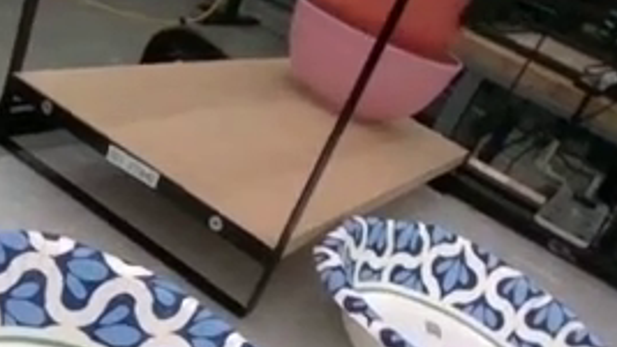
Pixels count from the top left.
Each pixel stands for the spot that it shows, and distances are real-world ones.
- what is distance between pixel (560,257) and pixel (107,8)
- Roughly 351.8 cm
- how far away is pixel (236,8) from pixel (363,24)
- Roughly 437.5 cm
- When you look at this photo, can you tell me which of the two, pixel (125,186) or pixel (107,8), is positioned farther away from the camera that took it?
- Pixel (107,8)
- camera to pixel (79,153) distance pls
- Roughly 48.5 cm
